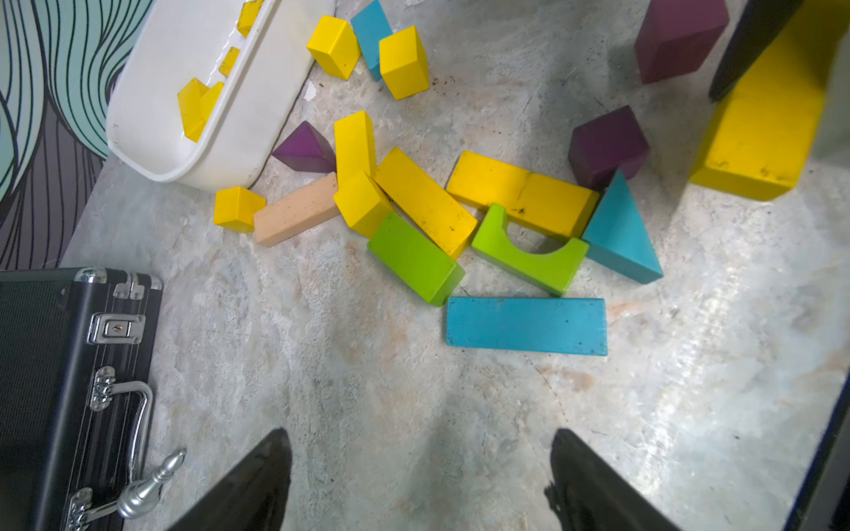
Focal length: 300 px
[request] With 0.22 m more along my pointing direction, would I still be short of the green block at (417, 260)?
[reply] nope
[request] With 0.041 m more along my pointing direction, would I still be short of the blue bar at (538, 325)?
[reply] yep
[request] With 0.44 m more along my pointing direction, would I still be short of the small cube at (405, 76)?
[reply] nope
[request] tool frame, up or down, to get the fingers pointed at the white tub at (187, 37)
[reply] up
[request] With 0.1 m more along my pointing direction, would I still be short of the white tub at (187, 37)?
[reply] yep
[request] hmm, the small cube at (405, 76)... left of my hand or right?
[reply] left
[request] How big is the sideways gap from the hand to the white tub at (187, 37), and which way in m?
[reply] left by 0.243 m
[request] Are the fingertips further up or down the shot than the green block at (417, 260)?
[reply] down
